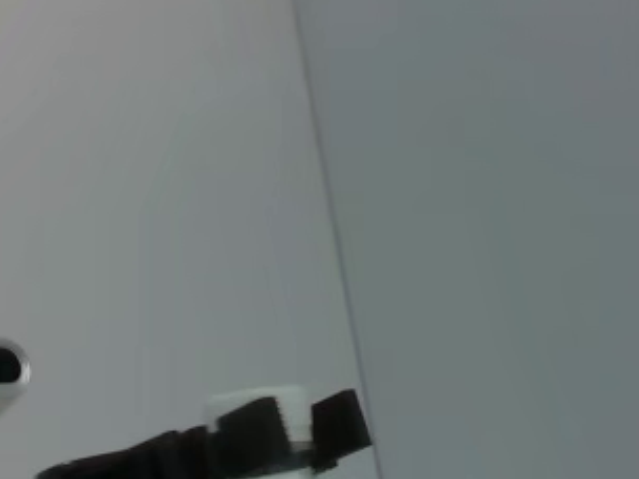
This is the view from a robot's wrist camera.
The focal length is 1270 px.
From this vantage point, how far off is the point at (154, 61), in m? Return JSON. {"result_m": 0.957}
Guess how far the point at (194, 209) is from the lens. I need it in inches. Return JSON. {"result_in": 37.6}
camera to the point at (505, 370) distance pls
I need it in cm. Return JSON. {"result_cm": 82.8}
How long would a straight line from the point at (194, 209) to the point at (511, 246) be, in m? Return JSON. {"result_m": 0.263}
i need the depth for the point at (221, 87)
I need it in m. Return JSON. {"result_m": 0.980}
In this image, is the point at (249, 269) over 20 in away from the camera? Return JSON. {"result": true}
